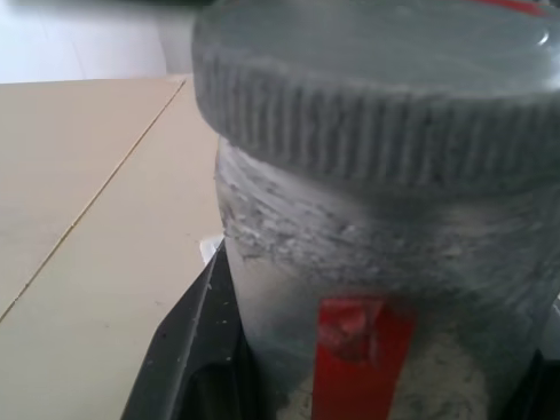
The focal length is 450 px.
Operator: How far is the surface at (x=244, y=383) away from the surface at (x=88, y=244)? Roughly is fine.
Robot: 0.31 metres
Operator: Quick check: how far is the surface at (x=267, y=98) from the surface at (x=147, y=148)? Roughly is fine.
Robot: 0.45 metres
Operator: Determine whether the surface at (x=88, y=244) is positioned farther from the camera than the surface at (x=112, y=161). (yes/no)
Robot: No
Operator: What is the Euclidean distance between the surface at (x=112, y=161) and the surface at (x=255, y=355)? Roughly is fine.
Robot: 0.43 metres
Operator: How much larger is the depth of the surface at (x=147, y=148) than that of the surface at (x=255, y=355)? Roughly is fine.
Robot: 0.42 metres
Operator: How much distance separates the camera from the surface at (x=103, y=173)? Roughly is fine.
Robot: 0.44 metres
